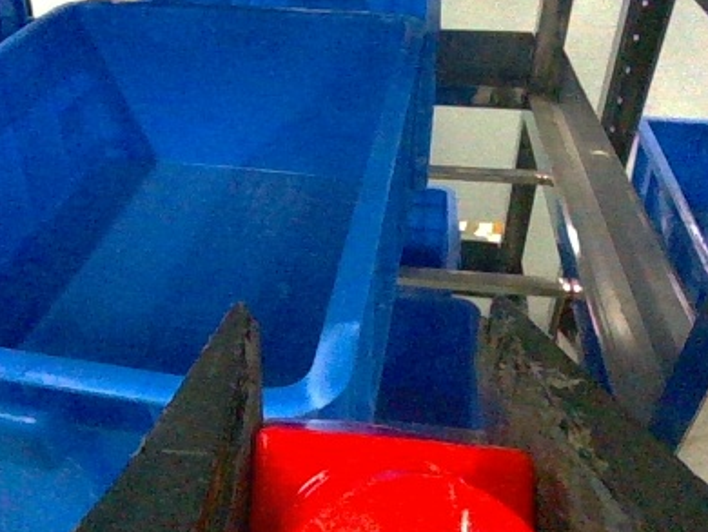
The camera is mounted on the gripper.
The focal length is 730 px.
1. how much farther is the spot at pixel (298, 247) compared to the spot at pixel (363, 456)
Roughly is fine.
That's about 530 mm.
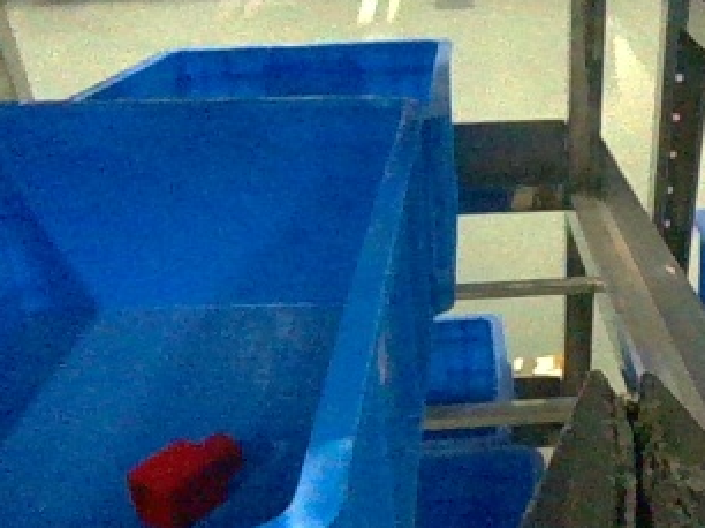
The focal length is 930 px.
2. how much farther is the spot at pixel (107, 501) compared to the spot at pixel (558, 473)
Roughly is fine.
That's about 469 mm.
